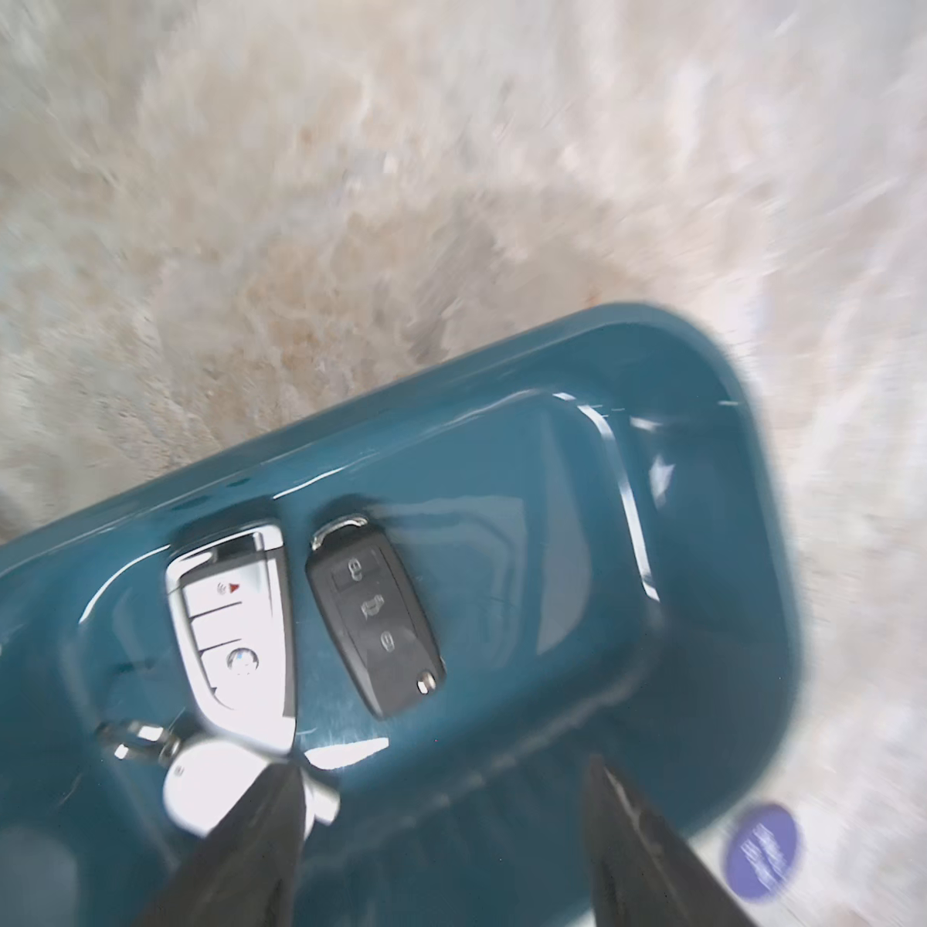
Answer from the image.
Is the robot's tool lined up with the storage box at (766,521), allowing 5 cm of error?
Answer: No
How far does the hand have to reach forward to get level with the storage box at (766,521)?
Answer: 8.4 cm
